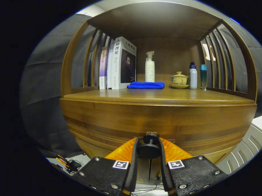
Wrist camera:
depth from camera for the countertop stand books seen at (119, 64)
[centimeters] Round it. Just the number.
32
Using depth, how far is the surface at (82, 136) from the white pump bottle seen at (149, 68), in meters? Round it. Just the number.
0.37
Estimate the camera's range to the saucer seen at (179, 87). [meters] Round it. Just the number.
0.31
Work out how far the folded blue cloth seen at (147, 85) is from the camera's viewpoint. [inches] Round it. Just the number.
13
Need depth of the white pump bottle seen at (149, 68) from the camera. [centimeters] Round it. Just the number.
36
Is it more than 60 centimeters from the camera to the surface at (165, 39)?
No.
